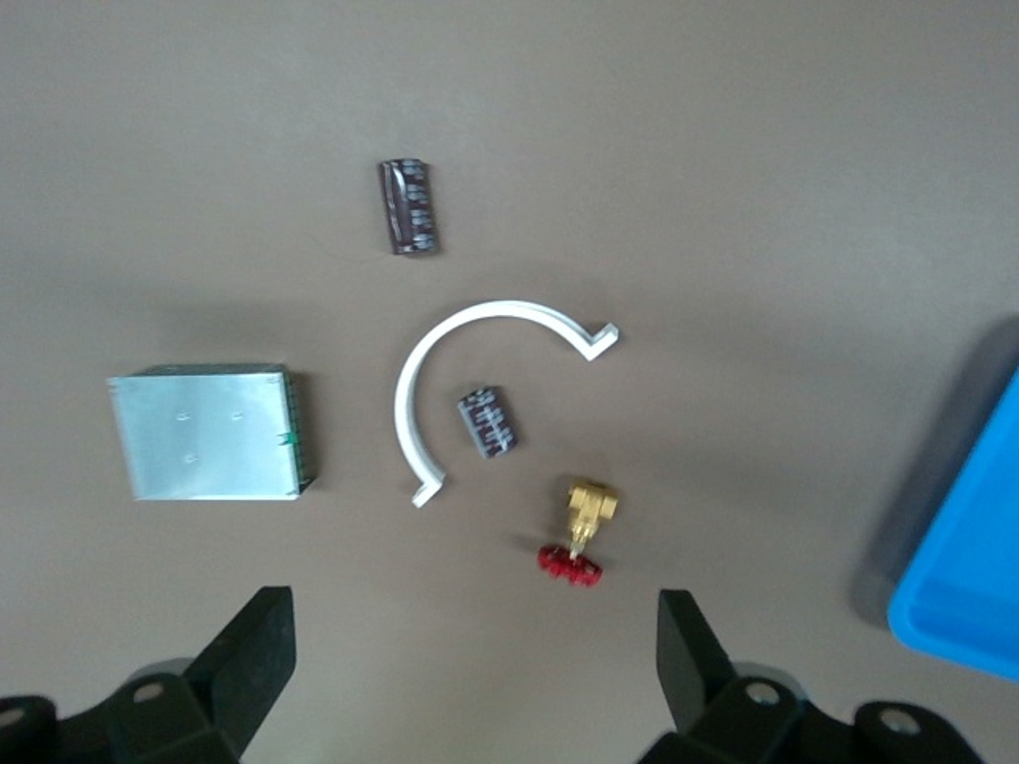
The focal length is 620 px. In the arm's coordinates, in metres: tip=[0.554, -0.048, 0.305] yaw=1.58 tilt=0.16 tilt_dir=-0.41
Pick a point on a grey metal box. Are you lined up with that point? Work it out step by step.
Grey metal box: at (207, 428)
Spot straight below the gripper: (527, 375)
Offset right in the image ~ -0.234 m
Offset up in the image ~ -0.031 m
Image right, in the arm's axes = (cos(yaw), sin(yaw)) = (cos(1.58), sin(1.58)) = (-0.009, 1.000)
Image up, in the arm's axes = (-sin(yaw), cos(yaw)) = (-1.000, -0.009)
Move = offset right * image right + offset up * image up = -0.234 * (-0.009, 1.000) + (-0.031) * (-1.000, -0.009) = (0.033, -0.234) m
Goal = tip + move = (0.554, -0.048) + (0.033, -0.234) = (0.587, -0.282) m
Distance to move = sqrt(0.033**2 + (-0.234)**2) = 0.236 m
Lined up (within 0.02 m)? 0.236 >= 0.02, so no
